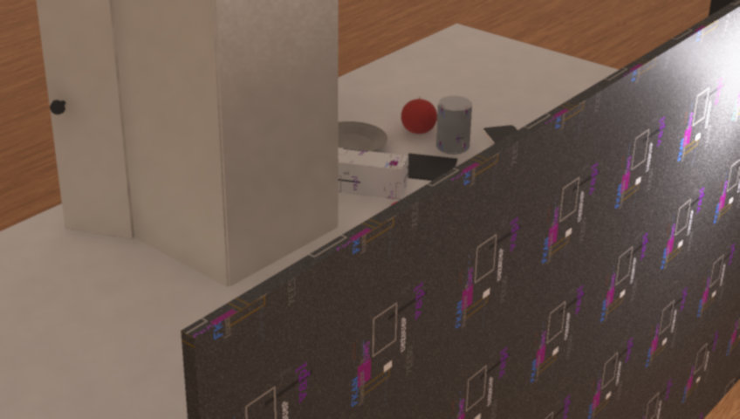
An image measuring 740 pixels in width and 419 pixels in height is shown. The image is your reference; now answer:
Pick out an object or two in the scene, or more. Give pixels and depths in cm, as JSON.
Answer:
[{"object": "box", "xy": [372, 173], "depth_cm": 241.3}]

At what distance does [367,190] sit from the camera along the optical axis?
2.435 m

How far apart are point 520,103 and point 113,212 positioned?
106.2 cm

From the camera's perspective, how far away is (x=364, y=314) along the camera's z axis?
4.827ft

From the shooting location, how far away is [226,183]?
6.695 ft

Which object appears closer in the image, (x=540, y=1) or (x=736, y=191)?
(x=736, y=191)

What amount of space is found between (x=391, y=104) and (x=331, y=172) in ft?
2.046

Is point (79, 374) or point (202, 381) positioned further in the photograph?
point (79, 374)

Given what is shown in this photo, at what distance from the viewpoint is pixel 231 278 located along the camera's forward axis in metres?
2.135

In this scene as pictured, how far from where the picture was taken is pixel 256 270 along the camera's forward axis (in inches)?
85.81

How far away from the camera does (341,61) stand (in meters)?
4.672

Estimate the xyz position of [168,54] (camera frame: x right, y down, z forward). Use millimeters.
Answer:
(-335, -258, 2003)

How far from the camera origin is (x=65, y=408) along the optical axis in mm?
1834

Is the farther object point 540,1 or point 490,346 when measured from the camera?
point 540,1

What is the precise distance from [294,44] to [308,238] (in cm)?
40.0

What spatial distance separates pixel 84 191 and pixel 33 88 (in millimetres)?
2298

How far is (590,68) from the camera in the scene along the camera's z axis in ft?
10.003

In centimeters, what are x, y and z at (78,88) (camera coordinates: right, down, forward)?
(-52.1, -21.6, 214.6)
